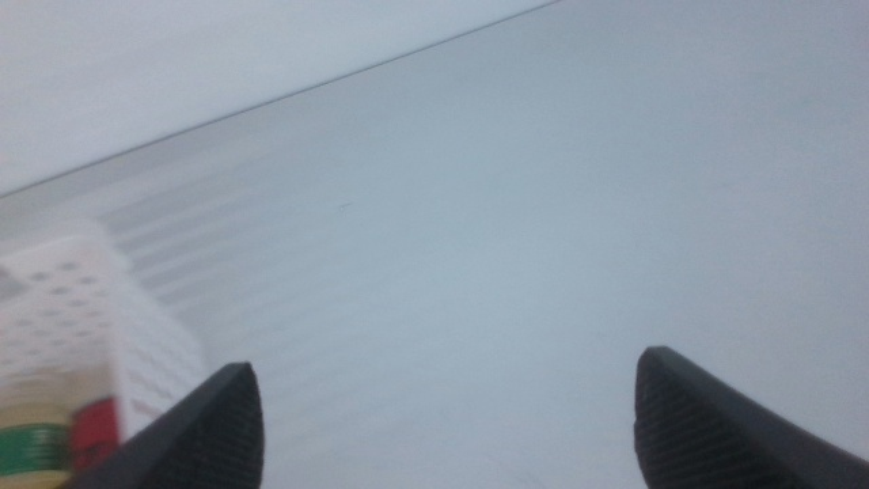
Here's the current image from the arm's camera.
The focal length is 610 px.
Counting only the direction the gripper points, the dustbin at [61, 319] is ahead of the jaw tips by 20.6 centimeters.
Centering the tool tip on the dustbin at [61, 319] calls for a sideways translation of 21.0 centimeters to the left.
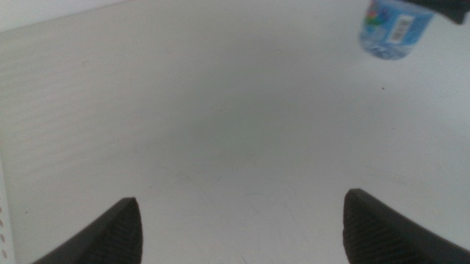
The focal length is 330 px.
Counting only the direction the gripper points, the held bottle at [393, 26] is ahead of the jaw tips by 28.0 centimeters.
Centering the tool tip on the held bottle at [393, 26] calls for a sideways translation of 17.1 centimeters to the right.
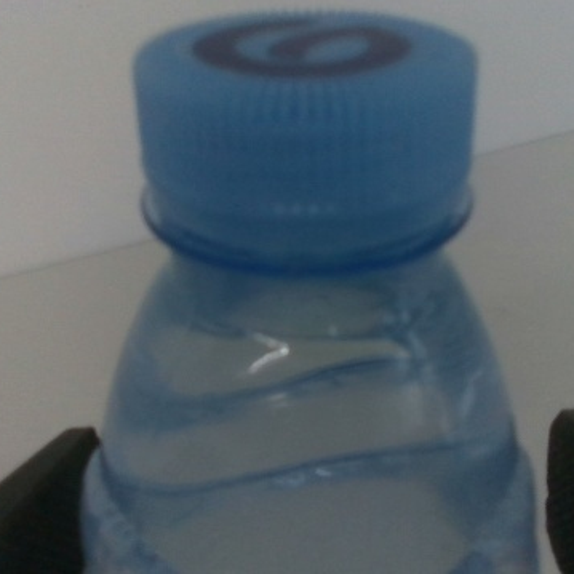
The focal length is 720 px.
Counting only the direction the gripper points, the bottle at [309, 366] is ahead of the jaw tips by 15.9 centimeters.
Centering the tool tip on the bottle at [309, 366] calls for a sideways translation of 0.4 centimeters to the left.
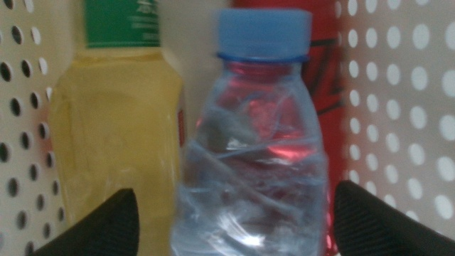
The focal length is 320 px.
Counting only the direction the gripper points, the juice bottle at [117, 121] is ahead of the jaw tips by 4.5 centimeters.
Centering the tool tip on the juice bottle at [117, 121] calls for a sideways translation of 5.7 centimeters to the left.
